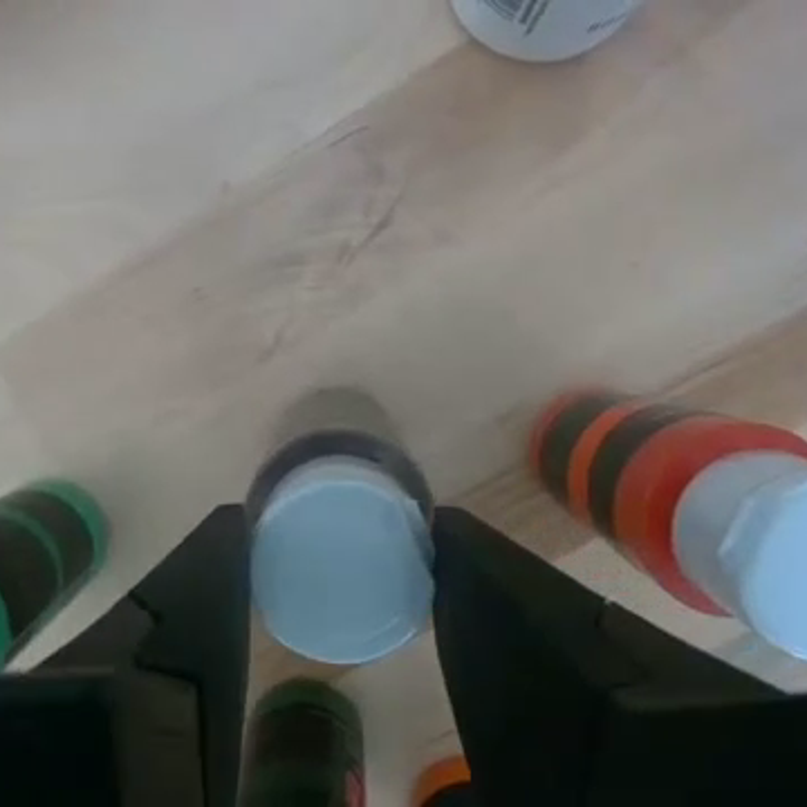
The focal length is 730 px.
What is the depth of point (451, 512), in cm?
10.5
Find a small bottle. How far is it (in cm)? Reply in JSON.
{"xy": [781, 539], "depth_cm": 9.3}
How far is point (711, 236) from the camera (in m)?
0.187
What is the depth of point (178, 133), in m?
0.194
